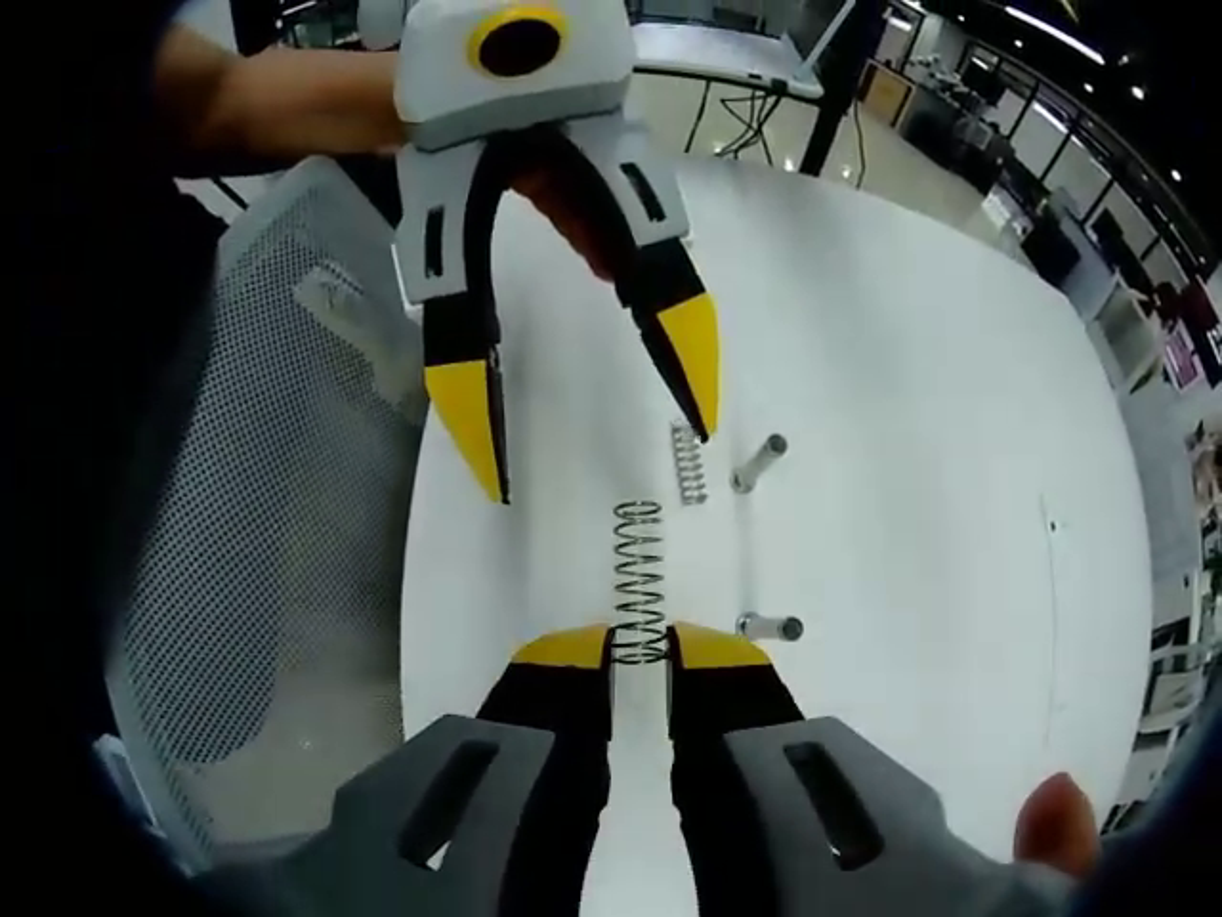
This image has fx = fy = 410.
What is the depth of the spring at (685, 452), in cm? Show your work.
True size ~ 5.2 cm
Opposite edges: (680, 423), (696, 504)
Apparent size = sqrt((696 - 680)**2 + (504 - 423)**2) = 83 px
Depth = focal length * true size / apparent size = 410 * 5.2 / 83 = 25.7 cm
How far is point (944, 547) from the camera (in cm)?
23.1
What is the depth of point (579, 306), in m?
0.290
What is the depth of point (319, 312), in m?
0.194
